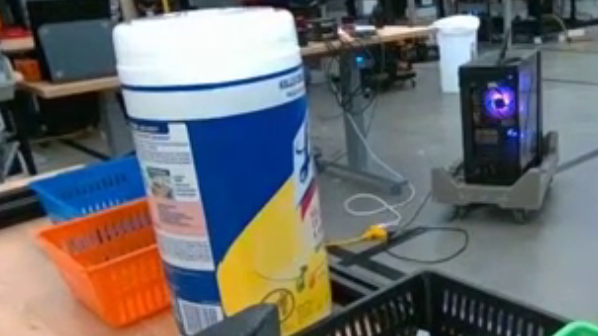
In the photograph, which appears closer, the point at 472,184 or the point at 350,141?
the point at 472,184

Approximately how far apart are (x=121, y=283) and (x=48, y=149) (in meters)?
3.292

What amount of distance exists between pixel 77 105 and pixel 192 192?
126.71 inches

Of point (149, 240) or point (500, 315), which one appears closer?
point (500, 315)

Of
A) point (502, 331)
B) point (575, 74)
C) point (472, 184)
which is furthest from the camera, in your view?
point (575, 74)

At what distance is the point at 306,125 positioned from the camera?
417 mm

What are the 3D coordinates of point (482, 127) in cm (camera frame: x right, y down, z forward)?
(75.6, -16.9, 256.4)

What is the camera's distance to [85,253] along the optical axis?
1.834ft

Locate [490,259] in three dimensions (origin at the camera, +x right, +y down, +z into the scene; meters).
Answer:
(0.729, 0.349, 2.338)

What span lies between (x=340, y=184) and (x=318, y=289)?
9.726 feet

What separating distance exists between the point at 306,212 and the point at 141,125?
0.109 meters

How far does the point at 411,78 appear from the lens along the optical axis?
4.861 metres

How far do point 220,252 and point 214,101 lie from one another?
0.297 feet

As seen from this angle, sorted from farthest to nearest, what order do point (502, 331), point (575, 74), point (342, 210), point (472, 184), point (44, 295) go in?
point (575, 74), point (342, 210), point (472, 184), point (44, 295), point (502, 331)

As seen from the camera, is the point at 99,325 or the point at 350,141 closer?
the point at 99,325

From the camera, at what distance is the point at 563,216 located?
8.550ft

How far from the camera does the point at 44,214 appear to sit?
77.4 cm

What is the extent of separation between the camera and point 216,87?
1.212 feet

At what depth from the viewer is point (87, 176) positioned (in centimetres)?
71.4

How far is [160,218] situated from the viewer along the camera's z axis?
41.2 cm

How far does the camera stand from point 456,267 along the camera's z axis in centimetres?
232.7

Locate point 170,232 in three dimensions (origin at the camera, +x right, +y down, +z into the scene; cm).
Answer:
(-7.6, 4.0, 40.9)

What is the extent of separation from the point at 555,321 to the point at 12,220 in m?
0.619
